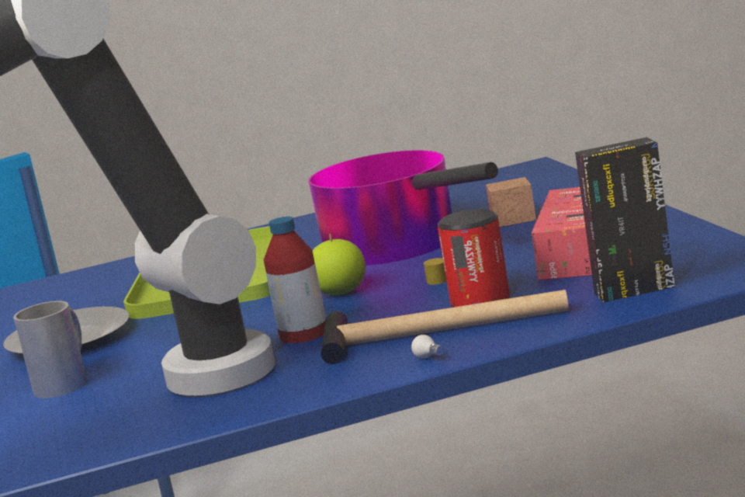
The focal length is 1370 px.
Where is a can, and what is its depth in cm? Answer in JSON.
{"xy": [473, 257], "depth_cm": 163.8}
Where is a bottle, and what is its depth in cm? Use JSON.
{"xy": [293, 284], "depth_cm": 164.5}
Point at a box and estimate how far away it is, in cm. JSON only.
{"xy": [625, 219], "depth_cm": 159.0}
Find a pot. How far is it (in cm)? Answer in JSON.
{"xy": [390, 206], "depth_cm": 189.8}
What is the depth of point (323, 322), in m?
1.679
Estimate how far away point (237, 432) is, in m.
1.437
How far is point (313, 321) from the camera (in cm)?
166.3
